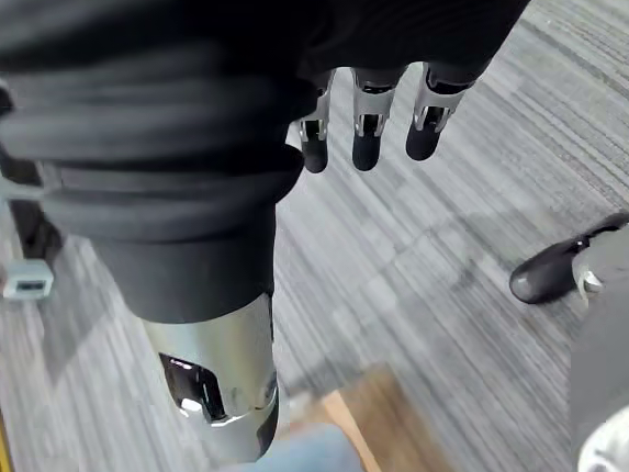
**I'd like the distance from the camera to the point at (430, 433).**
60.6cm

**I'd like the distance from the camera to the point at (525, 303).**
54.9cm

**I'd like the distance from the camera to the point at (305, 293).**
76.2cm

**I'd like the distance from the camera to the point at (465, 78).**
12.0cm

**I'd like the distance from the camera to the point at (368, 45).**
7.2cm

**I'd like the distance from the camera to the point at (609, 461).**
16.8cm

